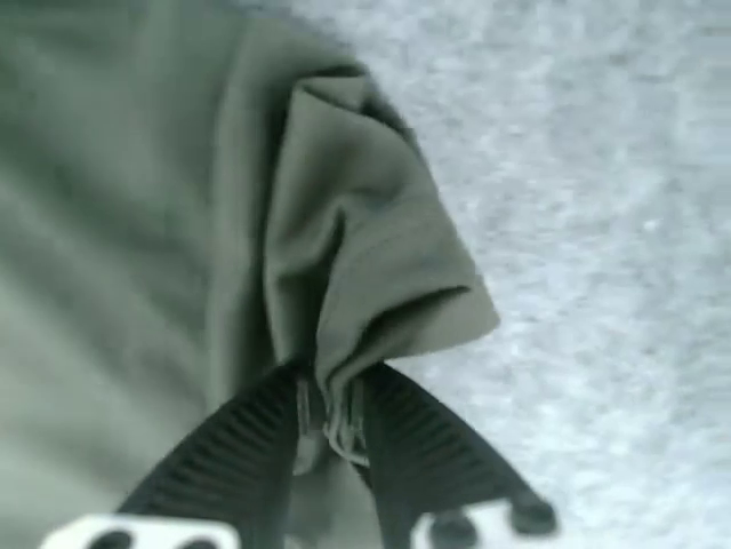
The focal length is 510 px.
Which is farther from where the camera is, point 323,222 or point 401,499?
point 323,222

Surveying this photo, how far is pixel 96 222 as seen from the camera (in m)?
0.114

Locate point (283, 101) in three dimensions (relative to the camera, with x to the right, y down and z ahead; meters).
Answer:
(-0.016, -0.035, 0.104)

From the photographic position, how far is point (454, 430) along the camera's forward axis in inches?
3.87

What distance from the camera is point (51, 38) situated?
0.098 m

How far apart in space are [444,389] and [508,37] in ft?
0.285

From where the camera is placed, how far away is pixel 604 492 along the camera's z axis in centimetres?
15.3

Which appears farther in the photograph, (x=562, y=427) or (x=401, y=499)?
(x=562, y=427)

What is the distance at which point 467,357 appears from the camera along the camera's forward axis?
136mm

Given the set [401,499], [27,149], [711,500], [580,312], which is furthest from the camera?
[711,500]

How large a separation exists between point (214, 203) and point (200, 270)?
0.017 metres

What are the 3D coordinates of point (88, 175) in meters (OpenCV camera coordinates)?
(-0.058, -0.021, 0.110)

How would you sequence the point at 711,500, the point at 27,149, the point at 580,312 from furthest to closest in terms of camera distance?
1. the point at 711,500
2. the point at 580,312
3. the point at 27,149

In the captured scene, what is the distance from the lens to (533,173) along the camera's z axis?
0.383ft

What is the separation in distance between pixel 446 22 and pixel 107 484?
0.146m

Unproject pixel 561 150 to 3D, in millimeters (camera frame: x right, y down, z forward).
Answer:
(44, -28, 115)

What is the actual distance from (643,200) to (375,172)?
0.206 ft

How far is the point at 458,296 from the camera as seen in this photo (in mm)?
117

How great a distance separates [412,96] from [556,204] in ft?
0.136

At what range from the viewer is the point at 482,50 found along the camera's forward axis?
0.107 m

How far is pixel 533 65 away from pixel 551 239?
3.9 cm

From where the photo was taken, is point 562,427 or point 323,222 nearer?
point 323,222

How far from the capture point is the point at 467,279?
0.381 feet
